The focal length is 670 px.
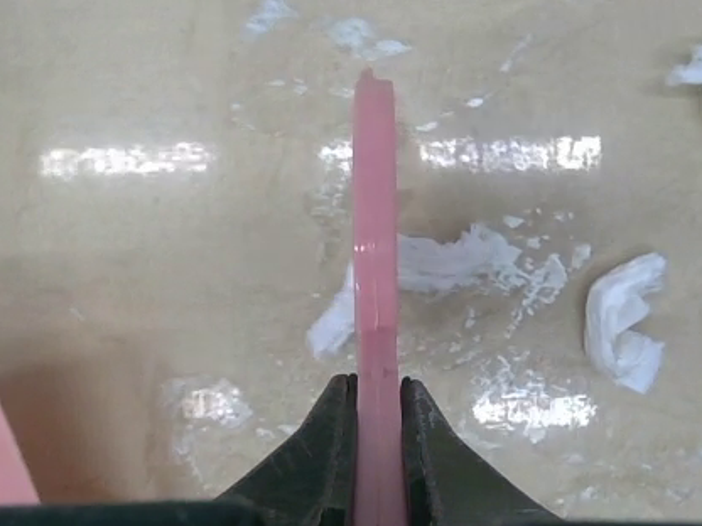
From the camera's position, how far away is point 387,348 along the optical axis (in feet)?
0.396

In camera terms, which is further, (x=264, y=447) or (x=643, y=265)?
(x=264, y=447)

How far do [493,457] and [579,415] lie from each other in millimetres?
44

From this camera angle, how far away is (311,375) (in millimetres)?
306

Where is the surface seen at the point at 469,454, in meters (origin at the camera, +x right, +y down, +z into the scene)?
(0.018, 0.029, 0.098)

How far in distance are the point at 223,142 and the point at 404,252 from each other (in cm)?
9.3

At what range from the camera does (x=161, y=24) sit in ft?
0.983

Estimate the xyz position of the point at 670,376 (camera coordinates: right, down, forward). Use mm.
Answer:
(142, 51, 284)

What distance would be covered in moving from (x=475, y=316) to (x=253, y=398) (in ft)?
0.360

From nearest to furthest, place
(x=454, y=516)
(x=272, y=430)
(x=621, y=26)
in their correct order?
(x=454, y=516) → (x=621, y=26) → (x=272, y=430)

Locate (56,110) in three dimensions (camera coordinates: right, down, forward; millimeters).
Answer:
(-132, -68, 310)

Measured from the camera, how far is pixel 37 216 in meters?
0.316

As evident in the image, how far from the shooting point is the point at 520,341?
0.957 ft

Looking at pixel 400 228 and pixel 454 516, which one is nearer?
pixel 454 516

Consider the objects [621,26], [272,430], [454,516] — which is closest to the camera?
[454,516]

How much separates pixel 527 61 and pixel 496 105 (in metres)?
0.022

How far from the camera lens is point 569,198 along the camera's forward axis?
11.15 inches

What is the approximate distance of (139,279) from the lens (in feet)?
1.024

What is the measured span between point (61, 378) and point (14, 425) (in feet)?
0.120

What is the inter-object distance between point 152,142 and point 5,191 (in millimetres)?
75

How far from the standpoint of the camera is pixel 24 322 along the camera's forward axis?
32.2cm

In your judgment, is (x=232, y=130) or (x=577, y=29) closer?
(x=577, y=29)

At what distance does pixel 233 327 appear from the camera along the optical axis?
1.013ft
